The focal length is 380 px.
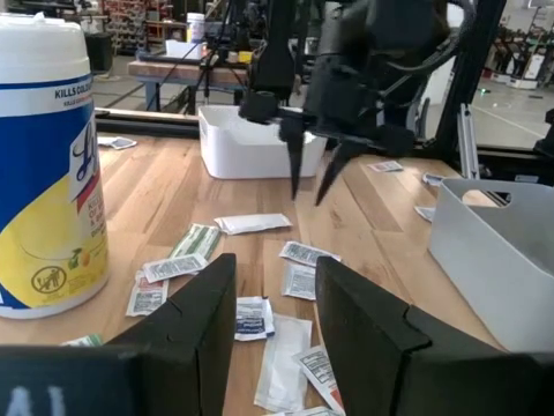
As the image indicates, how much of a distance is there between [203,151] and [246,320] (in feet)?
1.210

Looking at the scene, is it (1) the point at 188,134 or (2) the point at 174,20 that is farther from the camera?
(2) the point at 174,20

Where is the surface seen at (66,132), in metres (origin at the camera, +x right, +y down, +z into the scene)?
(-0.143, -0.051, 0.243)

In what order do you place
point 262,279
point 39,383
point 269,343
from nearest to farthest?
1. point 39,383
2. point 269,343
3. point 262,279

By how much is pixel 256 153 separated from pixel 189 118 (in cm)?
33.6

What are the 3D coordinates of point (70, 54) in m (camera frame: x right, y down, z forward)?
(-0.133, -0.099, 0.231)

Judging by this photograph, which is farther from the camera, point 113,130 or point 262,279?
point 113,130

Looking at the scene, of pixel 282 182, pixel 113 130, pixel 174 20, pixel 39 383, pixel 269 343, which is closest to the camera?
pixel 39 383

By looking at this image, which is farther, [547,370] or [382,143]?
[382,143]

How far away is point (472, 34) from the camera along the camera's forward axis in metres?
0.657

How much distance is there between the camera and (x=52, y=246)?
0.265 metres

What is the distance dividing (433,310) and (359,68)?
0.233m

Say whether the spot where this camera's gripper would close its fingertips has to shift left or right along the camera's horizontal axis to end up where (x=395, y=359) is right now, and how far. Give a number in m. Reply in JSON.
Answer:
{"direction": "right", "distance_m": 0.018}

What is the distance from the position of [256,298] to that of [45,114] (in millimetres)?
220

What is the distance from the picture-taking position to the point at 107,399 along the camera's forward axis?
3.4cm

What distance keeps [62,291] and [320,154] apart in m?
0.421

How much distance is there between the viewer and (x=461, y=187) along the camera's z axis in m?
0.436

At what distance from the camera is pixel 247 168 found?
22.49 inches

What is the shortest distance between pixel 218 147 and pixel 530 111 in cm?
413.0

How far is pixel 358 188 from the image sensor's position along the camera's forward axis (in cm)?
59.2

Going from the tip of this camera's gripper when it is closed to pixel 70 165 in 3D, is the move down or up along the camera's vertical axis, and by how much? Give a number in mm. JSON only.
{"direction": "up", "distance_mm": 50}

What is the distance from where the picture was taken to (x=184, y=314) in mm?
67

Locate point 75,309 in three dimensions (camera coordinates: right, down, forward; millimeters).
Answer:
(-169, 85, 299)

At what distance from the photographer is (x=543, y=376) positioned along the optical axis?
0.039 m

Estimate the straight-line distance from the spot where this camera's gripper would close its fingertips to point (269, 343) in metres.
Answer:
0.202

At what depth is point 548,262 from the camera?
1.408ft

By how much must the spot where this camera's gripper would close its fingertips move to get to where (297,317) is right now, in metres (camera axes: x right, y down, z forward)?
(0.015, 0.074, 0.214)
